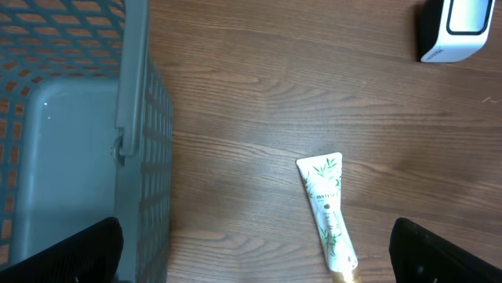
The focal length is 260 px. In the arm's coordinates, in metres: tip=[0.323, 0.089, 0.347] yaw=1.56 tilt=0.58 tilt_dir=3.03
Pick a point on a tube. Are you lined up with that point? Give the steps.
Tube: pixel (319, 168)
Where the gripper would land: (236, 185)
Offset right in the picture ≈ 0.141 m
Offset up in the picture ≈ 0.031 m
Picture right, in the arm's axes = (cos(yaw), sin(yaw)) = (cos(1.56), sin(1.56)) = (0.011, 1.000)
Picture up, in the arm's axes = (-sin(yaw), cos(yaw)) = (-1.000, 0.011)
Move = offset right * picture right + offset up * picture up = 0.141 * (0.011, 1.000) + 0.031 * (-1.000, 0.011) = (-0.029, 0.141) m
Target = tip + move = (0.323, 0.089) + (-0.029, 0.141) = (0.294, 0.230) m
Distance to move = sqrt((-0.029)^2 + 0.141^2) = 0.144 m
Lined up (within 0.02 m)? 0.144 >= 0.02, so no
